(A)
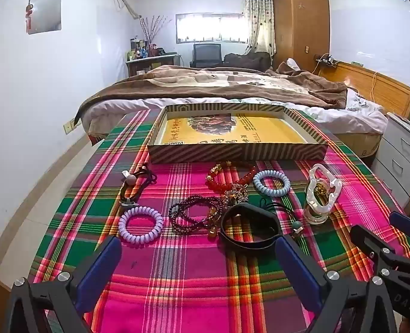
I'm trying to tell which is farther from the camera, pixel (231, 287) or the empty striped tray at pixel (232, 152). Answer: The empty striped tray at pixel (232, 152)
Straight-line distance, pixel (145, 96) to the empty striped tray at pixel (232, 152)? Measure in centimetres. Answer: Approximately 71.4 centimetres
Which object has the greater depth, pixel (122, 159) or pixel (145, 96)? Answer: Pixel (145, 96)
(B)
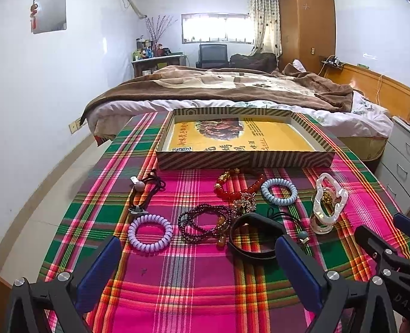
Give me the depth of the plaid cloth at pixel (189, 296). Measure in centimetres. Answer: Approximately 13.8 centimetres
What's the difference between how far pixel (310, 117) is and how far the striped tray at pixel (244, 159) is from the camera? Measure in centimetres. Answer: Approximately 25.5 centimetres
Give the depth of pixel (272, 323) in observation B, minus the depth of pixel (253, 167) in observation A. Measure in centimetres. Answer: -16.6 centimetres
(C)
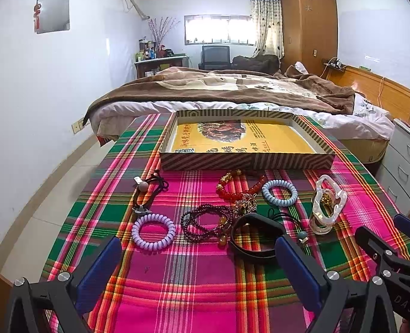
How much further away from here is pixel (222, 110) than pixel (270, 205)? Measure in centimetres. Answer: Approximately 24.0 centimetres
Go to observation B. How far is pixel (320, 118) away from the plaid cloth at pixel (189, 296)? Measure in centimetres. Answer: Approximately 93.6 centimetres
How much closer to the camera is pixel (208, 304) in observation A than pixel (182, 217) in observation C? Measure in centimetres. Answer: 9.4 centimetres
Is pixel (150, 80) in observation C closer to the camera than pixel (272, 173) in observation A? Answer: No
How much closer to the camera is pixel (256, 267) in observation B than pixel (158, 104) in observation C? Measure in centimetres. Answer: 65.3 centimetres
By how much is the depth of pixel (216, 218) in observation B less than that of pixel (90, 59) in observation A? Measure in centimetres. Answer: 122.7 centimetres
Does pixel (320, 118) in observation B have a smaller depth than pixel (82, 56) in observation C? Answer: Yes
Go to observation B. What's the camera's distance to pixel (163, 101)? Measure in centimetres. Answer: Approximately 81.1 centimetres
